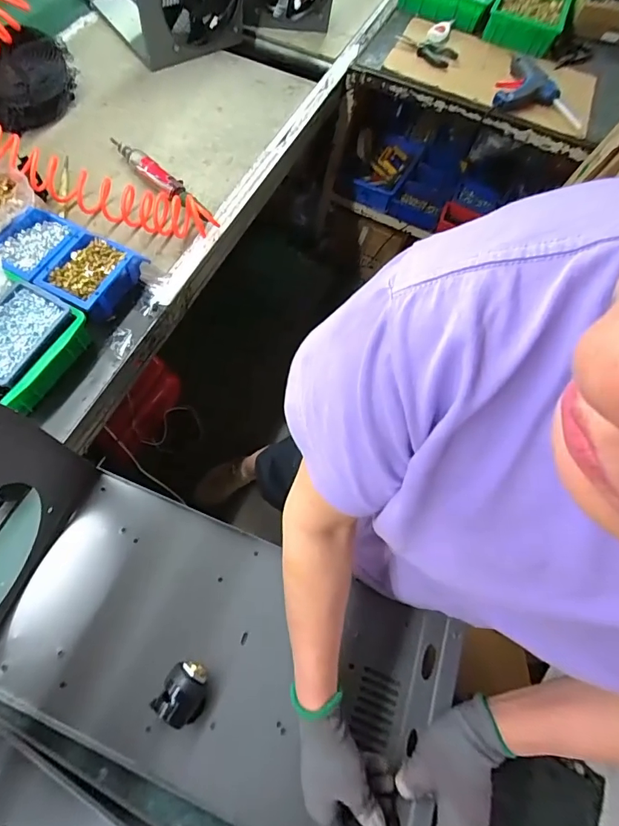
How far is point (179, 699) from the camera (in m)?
0.473
